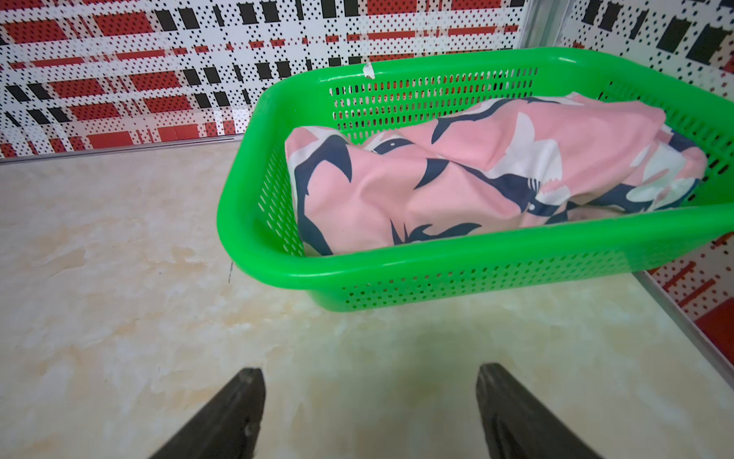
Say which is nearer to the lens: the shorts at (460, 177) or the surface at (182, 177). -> The shorts at (460, 177) is nearer the lens.
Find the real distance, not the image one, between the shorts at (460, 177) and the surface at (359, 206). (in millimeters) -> approx 75mm
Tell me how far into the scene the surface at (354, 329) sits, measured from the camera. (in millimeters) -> That's 218mm.
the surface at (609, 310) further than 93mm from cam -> yes
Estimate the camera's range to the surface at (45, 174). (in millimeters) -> About 397mm.
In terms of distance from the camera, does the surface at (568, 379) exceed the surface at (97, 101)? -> no
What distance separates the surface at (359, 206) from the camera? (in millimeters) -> Estimated at 188mm.
